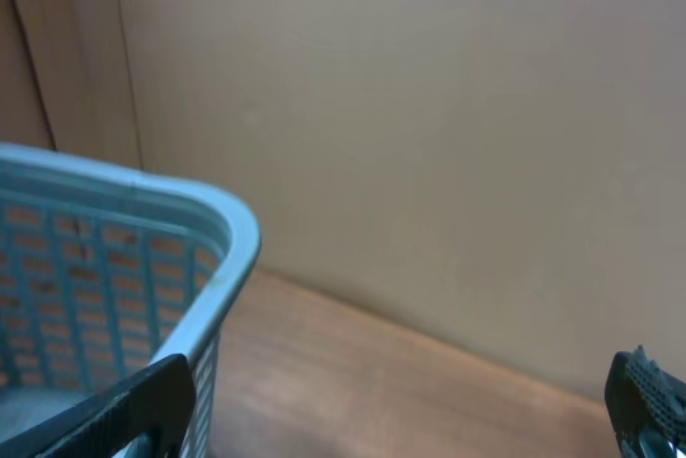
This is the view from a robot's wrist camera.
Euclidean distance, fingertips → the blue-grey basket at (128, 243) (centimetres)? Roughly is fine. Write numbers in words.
thirty centimetres
